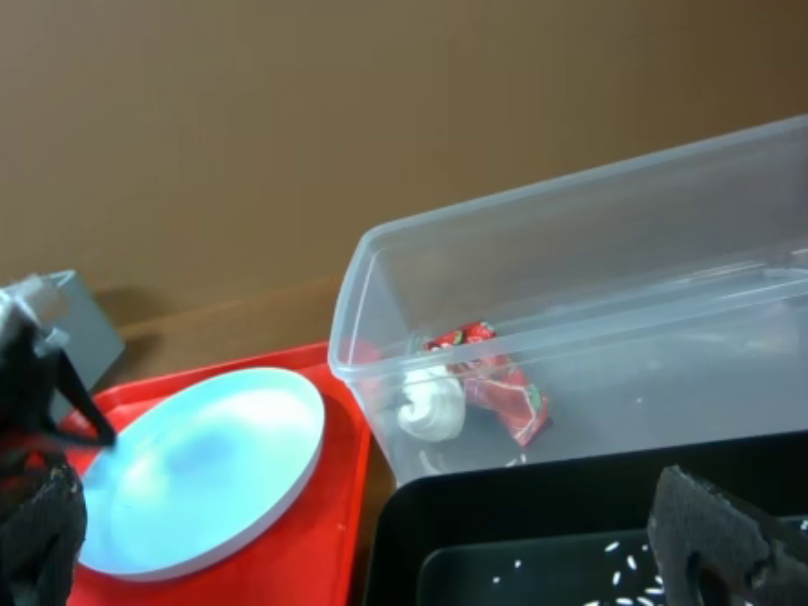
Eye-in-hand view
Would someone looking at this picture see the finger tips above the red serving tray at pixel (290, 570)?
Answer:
yes
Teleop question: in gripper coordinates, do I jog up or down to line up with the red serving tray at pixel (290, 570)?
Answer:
down
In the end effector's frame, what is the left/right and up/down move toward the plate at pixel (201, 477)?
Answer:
left by 117 mm and down by 224 mm
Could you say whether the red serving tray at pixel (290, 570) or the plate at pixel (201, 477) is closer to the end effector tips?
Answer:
the red serving tray
